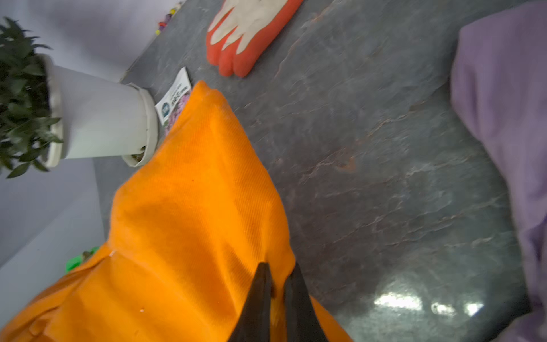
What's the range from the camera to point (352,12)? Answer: 18.1 centimeters
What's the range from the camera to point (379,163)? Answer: 17.7 centimeters
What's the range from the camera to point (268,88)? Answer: 23.7 centimeters
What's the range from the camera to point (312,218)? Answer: 21.7 centimeters
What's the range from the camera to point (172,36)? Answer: 33.8 centimeters
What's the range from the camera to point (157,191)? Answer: 13.6 centimeters
